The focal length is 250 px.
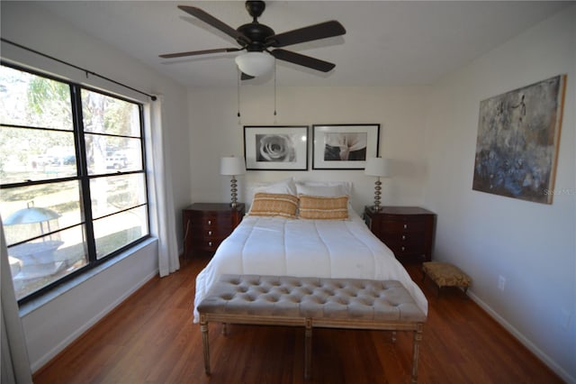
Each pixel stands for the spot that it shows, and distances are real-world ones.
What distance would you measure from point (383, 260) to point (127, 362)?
2.03 m

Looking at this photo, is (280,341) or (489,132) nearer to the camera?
(280,341)

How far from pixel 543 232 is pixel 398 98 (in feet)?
7.93

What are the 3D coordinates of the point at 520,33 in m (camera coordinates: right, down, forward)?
(1.89, -1.28, 2.06)

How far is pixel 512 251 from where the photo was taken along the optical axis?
2148 millimetres

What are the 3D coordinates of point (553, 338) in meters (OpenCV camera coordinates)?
(1.85, 1.02, 1.78)

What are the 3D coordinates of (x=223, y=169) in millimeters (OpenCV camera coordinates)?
(-867, -309, 3432)

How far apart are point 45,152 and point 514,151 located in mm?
3656

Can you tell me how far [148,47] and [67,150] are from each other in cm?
115

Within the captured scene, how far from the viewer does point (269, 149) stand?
379cm

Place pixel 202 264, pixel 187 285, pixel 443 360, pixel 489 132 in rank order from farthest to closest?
1. pixel 202 264
2. pixel 187 285
3. pixel 489 132
4. pixel 443 360

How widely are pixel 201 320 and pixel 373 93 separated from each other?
3.49 m

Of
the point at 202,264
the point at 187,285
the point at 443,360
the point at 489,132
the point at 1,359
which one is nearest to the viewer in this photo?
the point at 1,359

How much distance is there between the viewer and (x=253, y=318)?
1.61 meters

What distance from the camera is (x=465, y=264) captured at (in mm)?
2771

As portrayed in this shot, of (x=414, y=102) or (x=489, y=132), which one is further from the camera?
(x=414, y=102)

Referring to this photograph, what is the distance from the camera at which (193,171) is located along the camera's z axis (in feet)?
12.9

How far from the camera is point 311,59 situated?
1764mm

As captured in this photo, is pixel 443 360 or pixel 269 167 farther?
pixel 269 167

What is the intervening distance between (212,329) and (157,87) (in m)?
2.69

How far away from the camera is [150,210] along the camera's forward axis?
9.87 feet

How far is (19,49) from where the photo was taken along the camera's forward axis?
5.14 feet

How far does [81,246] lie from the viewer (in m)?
2.21
